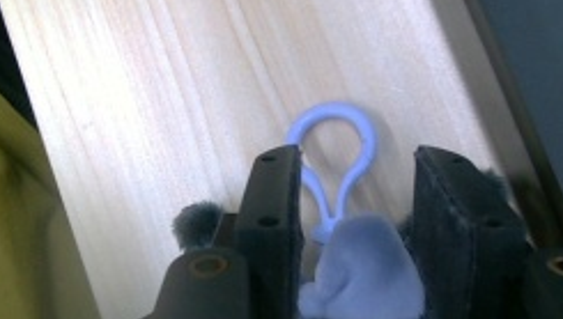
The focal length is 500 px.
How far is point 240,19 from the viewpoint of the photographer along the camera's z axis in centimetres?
16.1

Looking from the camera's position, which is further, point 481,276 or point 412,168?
point 412,168

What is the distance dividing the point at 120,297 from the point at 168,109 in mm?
66

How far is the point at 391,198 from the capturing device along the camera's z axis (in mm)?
146

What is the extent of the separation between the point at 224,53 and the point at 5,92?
0.597 feet

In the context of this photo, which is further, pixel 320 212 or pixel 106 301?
pixel 106 301

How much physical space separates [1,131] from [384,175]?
0.227 metres

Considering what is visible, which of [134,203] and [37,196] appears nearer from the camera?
[134,203]

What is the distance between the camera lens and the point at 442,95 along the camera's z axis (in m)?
0.142

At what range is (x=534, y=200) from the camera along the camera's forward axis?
0.134 m

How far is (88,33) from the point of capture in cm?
17.8

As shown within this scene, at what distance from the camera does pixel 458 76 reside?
14.0cm

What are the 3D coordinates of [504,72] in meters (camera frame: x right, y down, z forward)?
(0.062, -0.024, 0.134)

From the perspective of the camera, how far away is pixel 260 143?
15.9cm

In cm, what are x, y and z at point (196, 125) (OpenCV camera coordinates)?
(-2.7, -1.1, 16.5)

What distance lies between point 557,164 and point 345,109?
0.061 meters

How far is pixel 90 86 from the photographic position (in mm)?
178

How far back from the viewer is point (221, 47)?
0.163 m

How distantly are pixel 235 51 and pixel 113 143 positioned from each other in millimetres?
53

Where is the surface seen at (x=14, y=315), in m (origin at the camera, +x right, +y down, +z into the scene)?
(-0.118, 0.070, 0.229)

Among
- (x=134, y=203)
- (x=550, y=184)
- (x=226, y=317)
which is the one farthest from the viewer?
(x=134, y=203)

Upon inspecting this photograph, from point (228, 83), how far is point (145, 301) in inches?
3.07

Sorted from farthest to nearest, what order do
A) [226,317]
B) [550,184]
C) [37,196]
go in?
[37,196]
[550,184]
[226,317]
